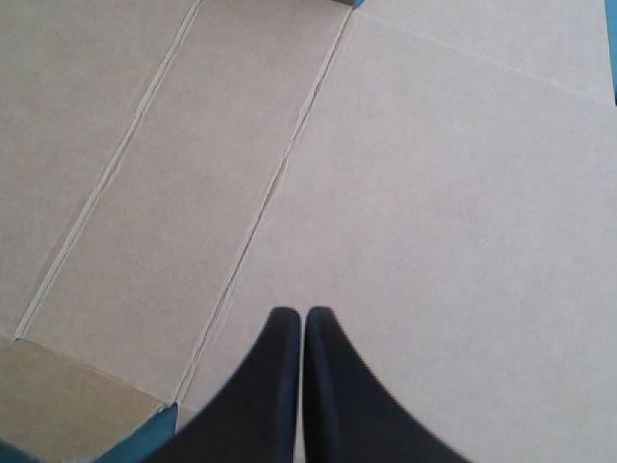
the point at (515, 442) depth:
12.3 in
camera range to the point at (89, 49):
13.7 in
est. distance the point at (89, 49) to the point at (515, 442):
13.9 in
